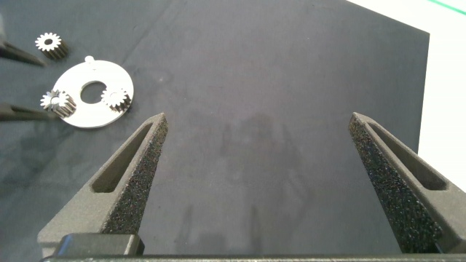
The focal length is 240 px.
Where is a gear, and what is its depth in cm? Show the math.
Position in the image: (51, 44)
Edges: (44, 54), (60, 38)
Size in pixels = √((60 − 44)² + (54 − 38)²) = 23 px
Real size ≈ 4.2 cm
Depth = focal length × real size / size in pixels = 240 × 4.2 / 23 = 43.8 cm
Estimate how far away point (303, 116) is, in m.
0.47
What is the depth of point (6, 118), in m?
0.33
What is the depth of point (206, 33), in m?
0.52
